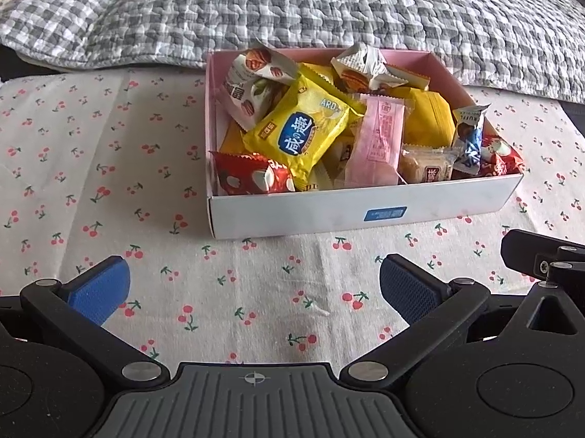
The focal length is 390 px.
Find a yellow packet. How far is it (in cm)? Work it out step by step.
Position in the image: (298, 134)
Opposite edges: (277, 105), (330, 146)
Size in pixels = sqrt((330 - 277)**2 + (146 - 105)**2) = 67 px
Real size ~ 5.1 cm
Distance from the camera = focal length * real size / size in pixels = 390 * 5.1 / 67 = 29.7 cm
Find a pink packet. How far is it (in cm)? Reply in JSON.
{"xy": [376, 145], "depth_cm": 27.9}
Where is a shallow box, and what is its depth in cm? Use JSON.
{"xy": [358, 214], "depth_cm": 26.7}
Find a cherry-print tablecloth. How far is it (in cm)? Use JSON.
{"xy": [58, 181], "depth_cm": 31.8}
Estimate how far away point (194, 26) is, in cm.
43.6
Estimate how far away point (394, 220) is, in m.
0.279
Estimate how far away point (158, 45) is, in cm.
42.3
